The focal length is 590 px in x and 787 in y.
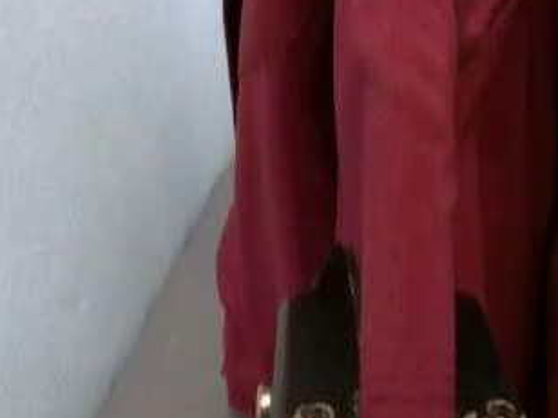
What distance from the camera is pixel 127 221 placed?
63.0cm

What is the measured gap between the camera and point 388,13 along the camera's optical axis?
10.9 centimetres

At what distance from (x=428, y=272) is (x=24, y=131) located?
0.49 metres

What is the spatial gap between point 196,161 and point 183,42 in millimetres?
106

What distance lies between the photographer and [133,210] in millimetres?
639

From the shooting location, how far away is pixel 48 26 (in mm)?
545

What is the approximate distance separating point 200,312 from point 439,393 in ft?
1.86

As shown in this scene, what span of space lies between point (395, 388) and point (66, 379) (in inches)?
20.65

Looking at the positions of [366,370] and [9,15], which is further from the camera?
[9,15]

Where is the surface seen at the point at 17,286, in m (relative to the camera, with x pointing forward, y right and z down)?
(0.512, -0.223, 0.051)

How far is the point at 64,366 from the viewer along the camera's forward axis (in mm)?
557

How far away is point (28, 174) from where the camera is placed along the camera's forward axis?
0.52 metres

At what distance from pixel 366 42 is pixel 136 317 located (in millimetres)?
574

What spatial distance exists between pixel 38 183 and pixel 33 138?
3.0cm

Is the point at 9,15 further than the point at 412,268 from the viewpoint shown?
Yes

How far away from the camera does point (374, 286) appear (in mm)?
99

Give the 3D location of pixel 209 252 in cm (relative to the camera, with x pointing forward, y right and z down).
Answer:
(70.0, -8.1, 4.0)

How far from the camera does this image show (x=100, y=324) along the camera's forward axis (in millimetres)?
597

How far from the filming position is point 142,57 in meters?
0.65

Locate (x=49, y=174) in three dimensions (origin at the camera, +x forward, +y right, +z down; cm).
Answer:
(54.3, -20.4, -2.2)
